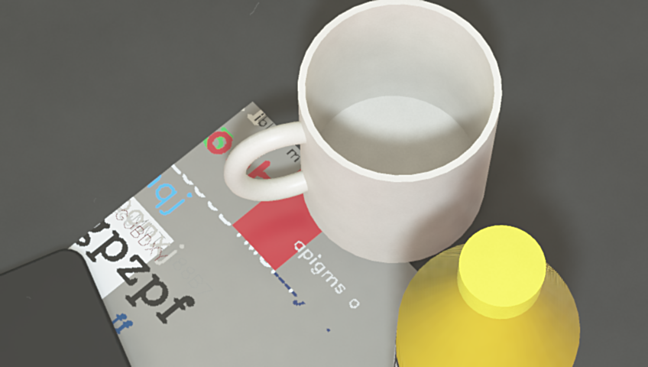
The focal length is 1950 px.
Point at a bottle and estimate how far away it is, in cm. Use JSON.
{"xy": [487, 307], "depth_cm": 67.3}
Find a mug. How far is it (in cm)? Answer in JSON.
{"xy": [387, 121], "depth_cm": 92.9}
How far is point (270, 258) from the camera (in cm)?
90.6
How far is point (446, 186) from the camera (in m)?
0.833
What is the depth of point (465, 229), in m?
0.909
